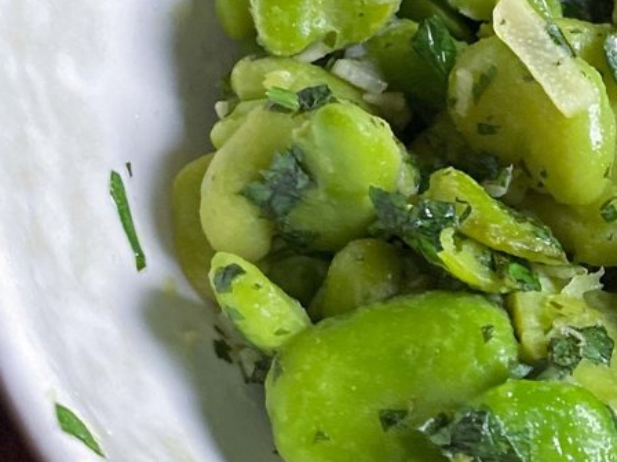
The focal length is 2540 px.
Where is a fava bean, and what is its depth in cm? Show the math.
Location: (383, 385)
Opposite edges: (277, 448), (502, 312)
Span in the image = sqrt((502 - 277)^2 + (448 - 312)^2) = 263 px
Physical span: about 2.3 cm
Distance from the camera = focal length * physical span / span in the image = 2540 * 2.3 / 263 = 22.2 cm
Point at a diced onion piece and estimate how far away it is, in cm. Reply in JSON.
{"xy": [543, 52], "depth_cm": 23.3}
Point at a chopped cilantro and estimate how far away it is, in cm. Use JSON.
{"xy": [478, 447], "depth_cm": 21.7}
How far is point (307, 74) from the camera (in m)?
0.24
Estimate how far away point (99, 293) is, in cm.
22.8
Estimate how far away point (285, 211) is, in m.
0.23
